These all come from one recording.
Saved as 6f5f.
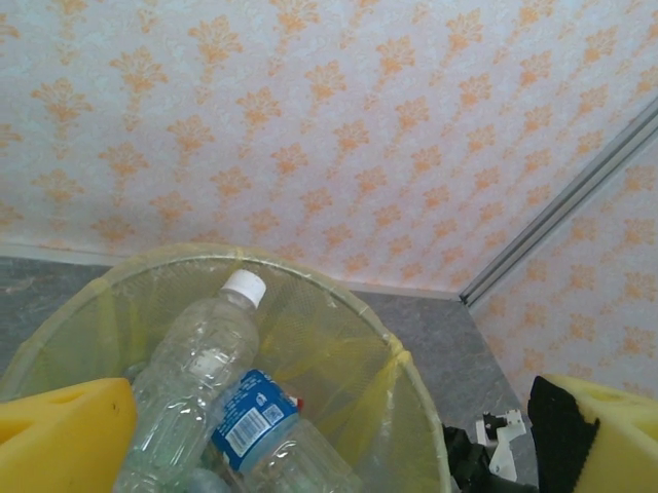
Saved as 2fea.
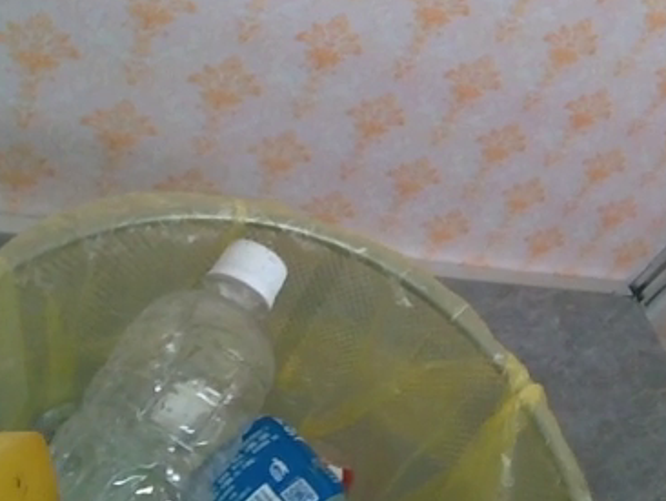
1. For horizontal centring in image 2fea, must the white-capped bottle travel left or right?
right
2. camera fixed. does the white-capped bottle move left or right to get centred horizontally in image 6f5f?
right
